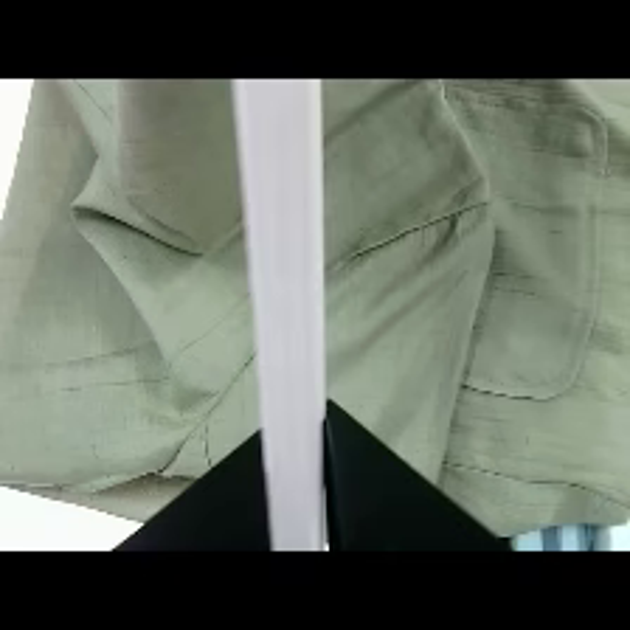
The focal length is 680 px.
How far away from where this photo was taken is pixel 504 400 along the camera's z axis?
0.29 m

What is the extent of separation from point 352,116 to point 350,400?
4.93 inches

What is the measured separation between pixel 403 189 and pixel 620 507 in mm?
163

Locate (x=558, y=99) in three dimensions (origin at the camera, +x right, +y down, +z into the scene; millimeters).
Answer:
(124, -106, 318)

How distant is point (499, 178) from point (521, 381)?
93mm

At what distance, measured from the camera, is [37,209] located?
0.928 feet

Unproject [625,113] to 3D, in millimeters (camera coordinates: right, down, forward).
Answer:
(159, -102, 324)

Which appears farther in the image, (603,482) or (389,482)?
(603,482)

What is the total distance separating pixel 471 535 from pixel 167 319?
0.21 meters

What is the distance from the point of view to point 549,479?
279mm

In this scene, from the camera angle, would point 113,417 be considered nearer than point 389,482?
No

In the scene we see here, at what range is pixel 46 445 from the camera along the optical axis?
0.27 metres

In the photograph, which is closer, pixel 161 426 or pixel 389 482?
pixel 389 482

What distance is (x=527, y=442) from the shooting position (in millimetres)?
283

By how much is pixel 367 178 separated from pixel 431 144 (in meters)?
0.03

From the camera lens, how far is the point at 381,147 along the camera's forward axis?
0.30 meters

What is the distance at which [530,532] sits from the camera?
27.7cm

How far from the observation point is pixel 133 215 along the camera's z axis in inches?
10.59

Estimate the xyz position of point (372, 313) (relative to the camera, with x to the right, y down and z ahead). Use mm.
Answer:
(33, -5, 287)

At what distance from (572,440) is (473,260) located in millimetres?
87

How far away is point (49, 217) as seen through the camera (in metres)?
0.28
